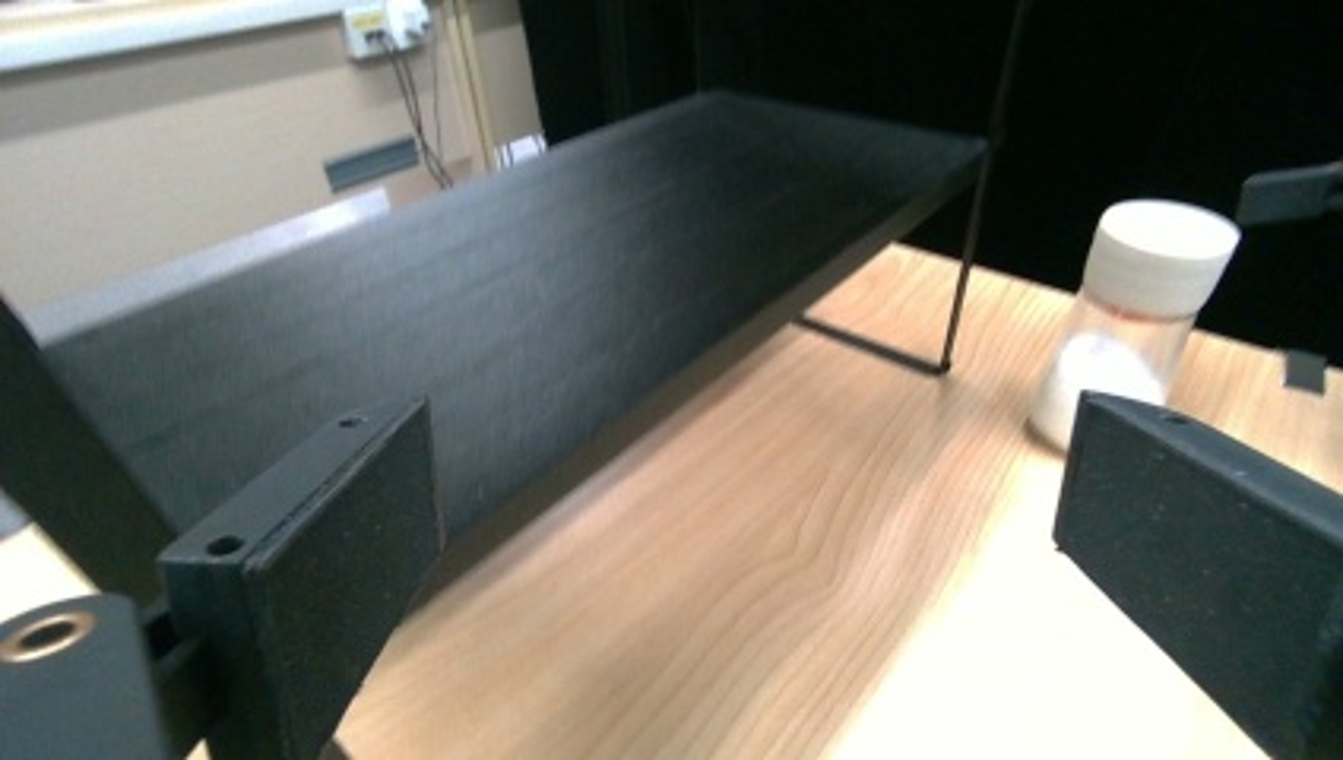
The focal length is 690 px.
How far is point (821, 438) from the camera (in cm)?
45.7
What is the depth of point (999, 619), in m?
0.342
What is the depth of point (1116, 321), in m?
0.383
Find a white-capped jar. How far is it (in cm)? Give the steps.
Position in the image: (1135, 318)
Edge pixels: (1076, 306), (1183, 352)
Apparent size = √((1183 − 1076)² + (352 − 306)²) = 116 px
Real size ≈ 6.3 cm
Distance = focal length × real size / apparent size = 690 × 6.3 / 116 = 37.5 cm
